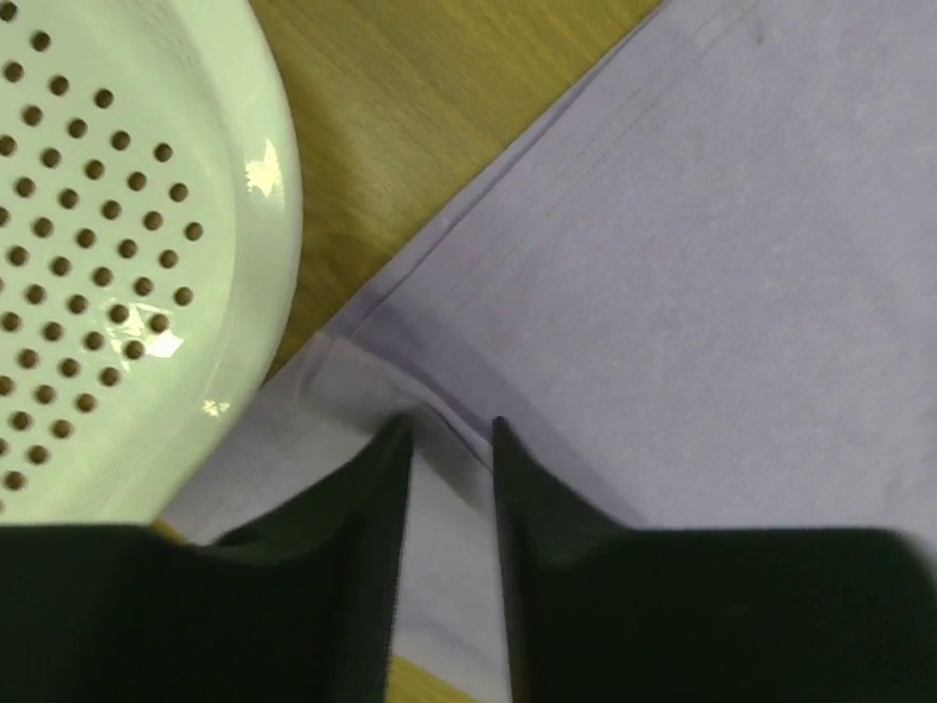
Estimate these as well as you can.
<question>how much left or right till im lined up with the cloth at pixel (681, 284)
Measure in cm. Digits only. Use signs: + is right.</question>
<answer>8.1</answer>
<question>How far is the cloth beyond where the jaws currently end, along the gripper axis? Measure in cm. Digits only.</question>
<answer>7.0</answer>
